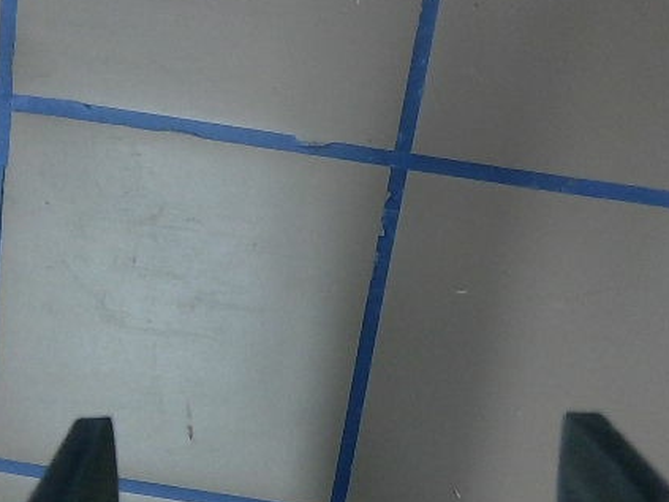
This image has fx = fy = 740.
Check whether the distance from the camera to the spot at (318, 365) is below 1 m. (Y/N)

Y

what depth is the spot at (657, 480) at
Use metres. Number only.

0.121

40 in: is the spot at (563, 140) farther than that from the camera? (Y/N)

N

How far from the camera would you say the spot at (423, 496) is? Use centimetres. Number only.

48.4

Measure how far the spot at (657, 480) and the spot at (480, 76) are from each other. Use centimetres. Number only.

33.8

